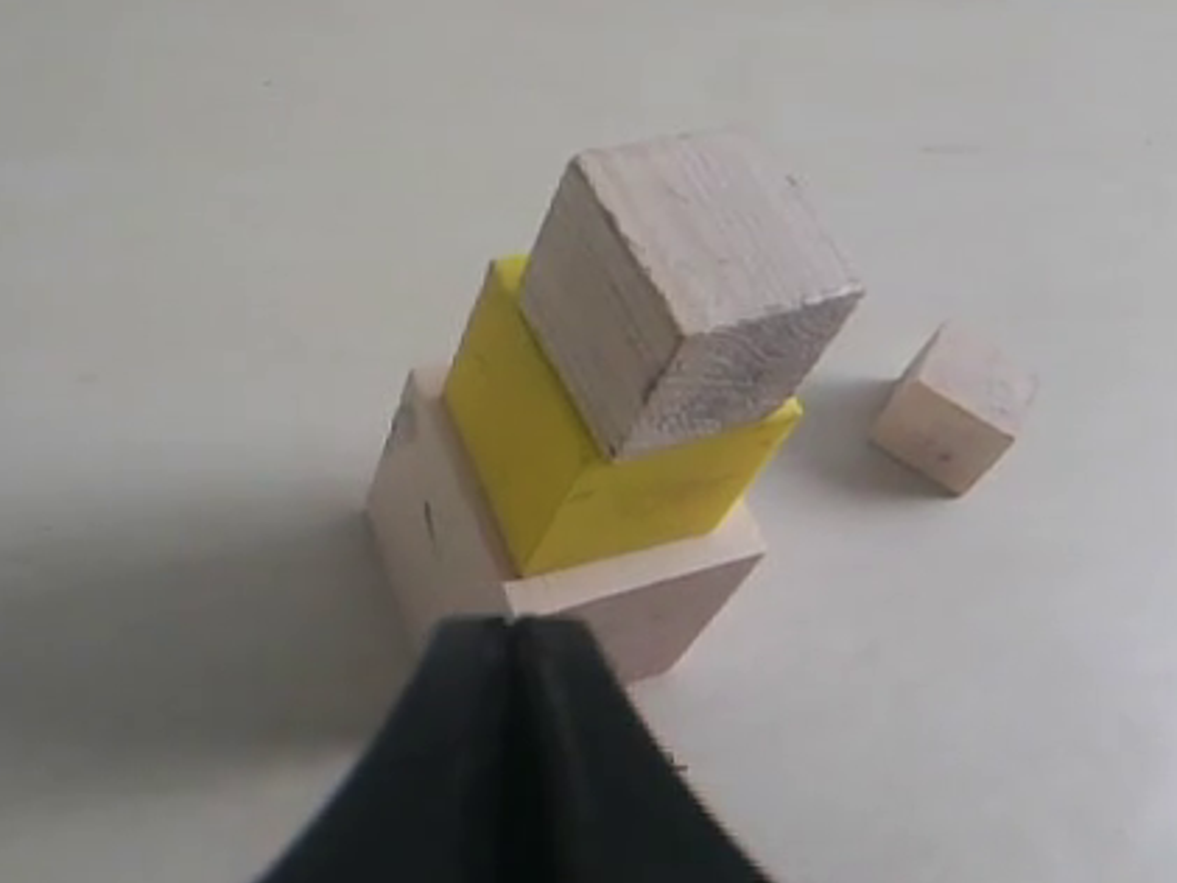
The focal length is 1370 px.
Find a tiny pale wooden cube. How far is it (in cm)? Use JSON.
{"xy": [951, 417], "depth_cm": 49.0}
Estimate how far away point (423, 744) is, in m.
0.092
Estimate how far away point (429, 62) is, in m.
0.586
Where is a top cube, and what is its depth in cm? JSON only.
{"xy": [686, 289], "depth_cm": 27.7}
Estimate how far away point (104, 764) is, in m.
0.377
